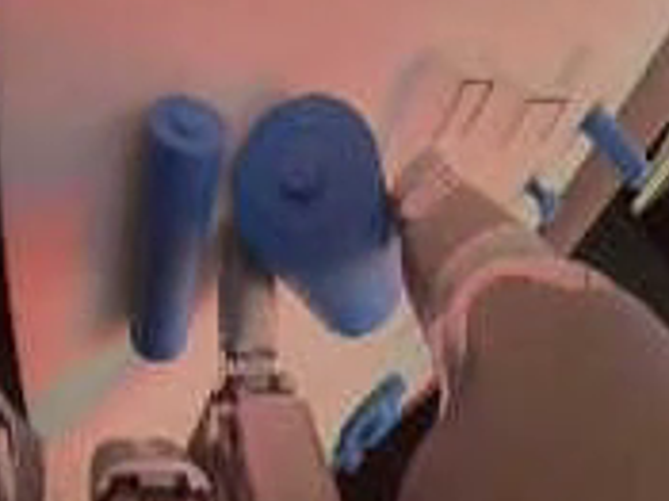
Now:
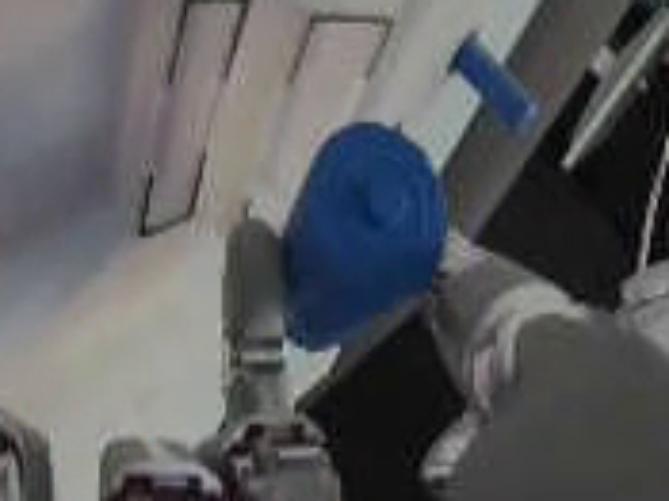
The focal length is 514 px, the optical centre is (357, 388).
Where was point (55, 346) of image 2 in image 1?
[287, 329]
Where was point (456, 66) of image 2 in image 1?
[586, 129]
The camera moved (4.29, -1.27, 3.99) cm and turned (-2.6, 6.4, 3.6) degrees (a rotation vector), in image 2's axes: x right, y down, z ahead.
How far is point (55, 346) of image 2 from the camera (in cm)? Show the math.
Match in image 1: (287, 329)
Lens distortion: too large to triangulate
Depth ≈ 13.5 cm
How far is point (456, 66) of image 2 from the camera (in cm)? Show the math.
Match in image 1: (586, 129)
Lens distortion: too large to triangulate
Depth ≈ 21.6 cm
